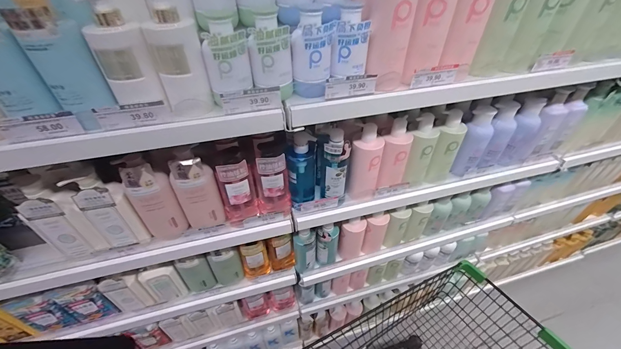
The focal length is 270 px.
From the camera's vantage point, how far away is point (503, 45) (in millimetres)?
552

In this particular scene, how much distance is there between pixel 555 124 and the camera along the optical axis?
78.4cm

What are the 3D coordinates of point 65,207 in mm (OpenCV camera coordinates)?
(-458, 62, 505)

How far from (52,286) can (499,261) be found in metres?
1.706

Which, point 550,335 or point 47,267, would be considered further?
point 550,335

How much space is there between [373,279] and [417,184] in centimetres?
56.7

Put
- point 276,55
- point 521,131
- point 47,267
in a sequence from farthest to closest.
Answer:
1. point 521,131
2. point 47,267
3. point 276,55

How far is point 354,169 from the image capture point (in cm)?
69.0

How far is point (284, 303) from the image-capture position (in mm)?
1081

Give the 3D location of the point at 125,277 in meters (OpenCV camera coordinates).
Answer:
(-0.481, 0.267, 0.700)

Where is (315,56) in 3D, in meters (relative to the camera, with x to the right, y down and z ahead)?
(0.008, -0.200, 0.456)

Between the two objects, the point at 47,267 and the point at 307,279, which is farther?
the point at 307,279

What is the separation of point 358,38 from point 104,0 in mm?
362

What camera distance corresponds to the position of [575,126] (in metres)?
0.807

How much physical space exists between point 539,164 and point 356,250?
2.122ft

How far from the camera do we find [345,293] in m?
1.165

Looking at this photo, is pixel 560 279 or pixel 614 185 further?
pixel 560 279

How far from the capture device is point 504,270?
1.417m

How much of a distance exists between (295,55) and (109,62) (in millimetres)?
268

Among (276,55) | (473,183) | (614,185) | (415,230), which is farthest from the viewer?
(614,185)

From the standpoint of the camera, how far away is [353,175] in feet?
2.278

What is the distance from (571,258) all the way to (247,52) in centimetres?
210.9

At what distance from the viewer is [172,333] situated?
968mm
